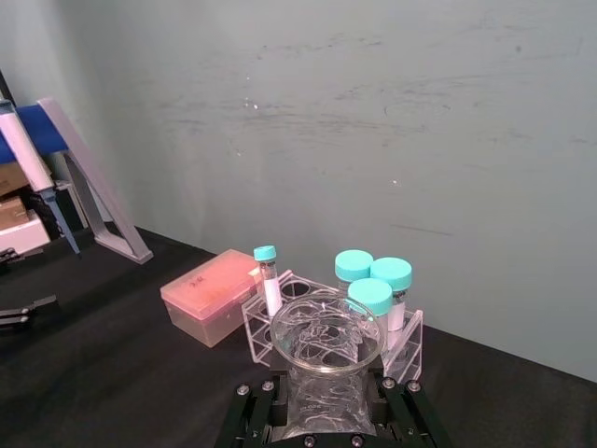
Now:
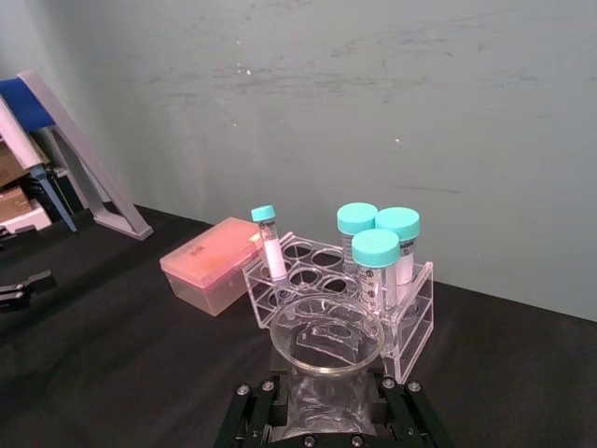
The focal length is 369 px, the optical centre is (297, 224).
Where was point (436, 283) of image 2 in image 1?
[426, 328]
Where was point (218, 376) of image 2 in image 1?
[212, 409]
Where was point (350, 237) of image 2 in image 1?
[346, 283]
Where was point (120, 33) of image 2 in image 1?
[135, 59]
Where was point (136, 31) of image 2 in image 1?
[150, 59]
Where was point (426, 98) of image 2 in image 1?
[424, 145]
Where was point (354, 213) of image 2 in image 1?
[352, 260]
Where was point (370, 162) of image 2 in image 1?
[368, 200]
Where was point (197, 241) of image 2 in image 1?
[198, 271]
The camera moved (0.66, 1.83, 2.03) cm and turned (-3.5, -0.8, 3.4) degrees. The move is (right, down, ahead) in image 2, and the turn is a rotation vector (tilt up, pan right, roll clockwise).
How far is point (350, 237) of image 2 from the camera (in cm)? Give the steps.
Match in image 1: (346, 283)
Lens distortion: small
With the camera's turn undone = (346, 283) rotated by (3.5, 0.8, -3.4) degrees = (354, 257)
Parallax in y = 257 - 237 = 20 px
Pixels from centre = 257 - 224 = 33 px
Depth = (focal length × move down - pixels from centre × move ahead) / parallax = (369 × 1.83 - 33 × 2.03) / 20 = (675.27 - 66.99) / 20 = 608.28 / 20 = 30.4 cm
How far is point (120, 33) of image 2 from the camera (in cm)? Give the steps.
Match in image 1: (135, 59)
Lens distortion: small
With the camera's turn undone = (135, 59) rotated by (3.5, 0.8, -3.4) degrees = (126, 42)
Parallax in y = 42 - 33 = 9 px, too small to triangulate
Depth by eye ≈ 97.0 cm
